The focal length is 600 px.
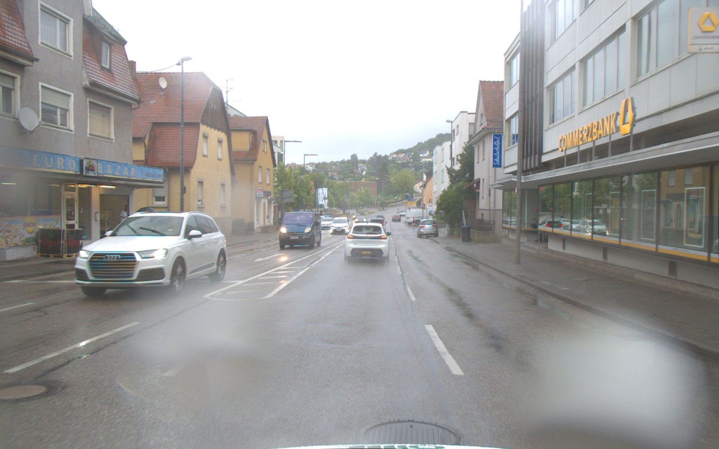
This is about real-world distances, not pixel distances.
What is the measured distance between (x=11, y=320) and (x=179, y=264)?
3.48 m

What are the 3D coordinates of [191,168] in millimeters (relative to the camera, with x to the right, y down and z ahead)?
(-10692, -3081, 37075)

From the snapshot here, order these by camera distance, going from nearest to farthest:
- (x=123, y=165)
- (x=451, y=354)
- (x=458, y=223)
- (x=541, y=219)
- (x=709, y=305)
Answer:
(x=451, y=354)
(x=709, y=305)
(x=123, y=165)
(x=541, y=219)
(x=458, y=223)

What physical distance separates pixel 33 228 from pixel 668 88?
67.2 feet

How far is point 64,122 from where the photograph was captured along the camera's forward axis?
24.9 m

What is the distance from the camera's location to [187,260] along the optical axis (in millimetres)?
12794

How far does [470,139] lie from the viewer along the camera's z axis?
2177 inches

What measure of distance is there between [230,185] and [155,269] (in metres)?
34.3

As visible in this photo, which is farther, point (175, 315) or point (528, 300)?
point (528, 300)

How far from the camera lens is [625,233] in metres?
17.9

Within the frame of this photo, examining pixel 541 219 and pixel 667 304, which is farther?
pixel 541 219

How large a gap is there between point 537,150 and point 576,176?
26.5 feet

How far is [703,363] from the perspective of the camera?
23.2 ft

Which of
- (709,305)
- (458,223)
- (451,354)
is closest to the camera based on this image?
(451,354)

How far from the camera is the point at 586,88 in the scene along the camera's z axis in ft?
71.2

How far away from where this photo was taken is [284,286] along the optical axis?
14643mm

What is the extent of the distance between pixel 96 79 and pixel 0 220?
8.21m

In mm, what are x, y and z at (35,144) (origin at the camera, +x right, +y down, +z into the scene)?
(-11743, -2588, 21509)

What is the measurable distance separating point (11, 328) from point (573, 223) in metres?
18.4

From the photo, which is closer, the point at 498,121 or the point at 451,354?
the point at 451,354

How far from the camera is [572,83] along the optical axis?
912 inches

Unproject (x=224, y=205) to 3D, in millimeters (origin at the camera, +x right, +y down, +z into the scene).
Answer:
(-10429, -1093, 44601)

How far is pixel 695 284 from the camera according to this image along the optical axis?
1351 cm
